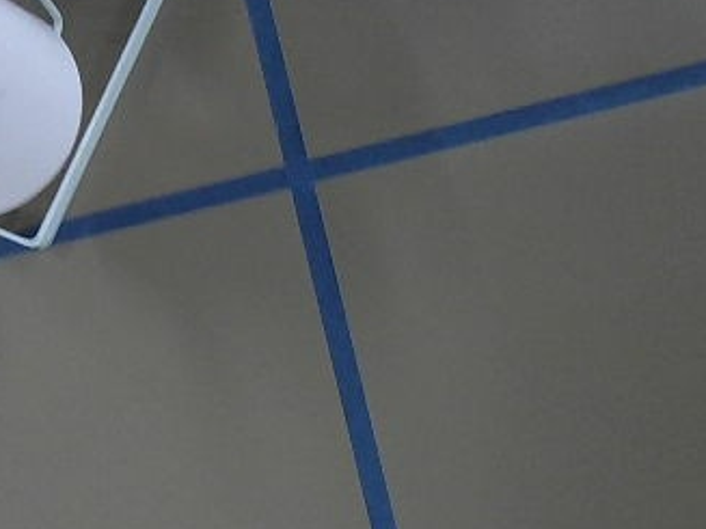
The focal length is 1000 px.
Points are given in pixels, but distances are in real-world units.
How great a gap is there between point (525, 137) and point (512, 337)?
82 millimetres

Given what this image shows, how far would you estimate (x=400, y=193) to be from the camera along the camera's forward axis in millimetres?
416

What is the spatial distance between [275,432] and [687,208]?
0.189 m

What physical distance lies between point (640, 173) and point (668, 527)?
141 mm

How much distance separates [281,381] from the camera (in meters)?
0.410

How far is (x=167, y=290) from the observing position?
413 mm

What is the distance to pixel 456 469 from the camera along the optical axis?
40.8 cm

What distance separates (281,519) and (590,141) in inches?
7.80

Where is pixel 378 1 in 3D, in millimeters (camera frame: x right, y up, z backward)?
(10, 109, -422)

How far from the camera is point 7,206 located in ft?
1.071

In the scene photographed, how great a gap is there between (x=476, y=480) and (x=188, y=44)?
0.707 ft

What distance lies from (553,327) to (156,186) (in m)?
0.173

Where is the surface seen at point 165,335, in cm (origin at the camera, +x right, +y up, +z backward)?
(-7.8, -3.0, -41.1)

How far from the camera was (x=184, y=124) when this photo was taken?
41.8 cm

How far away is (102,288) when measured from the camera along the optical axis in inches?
16.24

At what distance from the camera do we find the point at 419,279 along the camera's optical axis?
0.414 meters

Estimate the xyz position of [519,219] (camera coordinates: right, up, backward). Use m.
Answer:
(0.067, 0.018, -0.416)

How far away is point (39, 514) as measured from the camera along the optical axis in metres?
0.405
